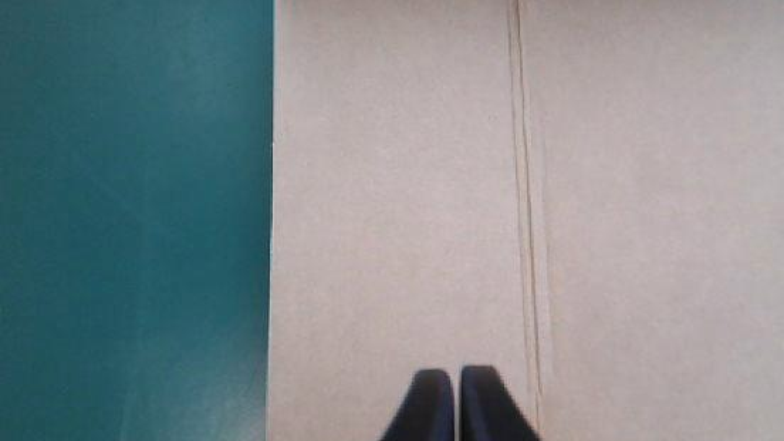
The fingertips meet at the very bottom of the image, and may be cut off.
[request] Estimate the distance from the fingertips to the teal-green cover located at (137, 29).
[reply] 10.2 inches
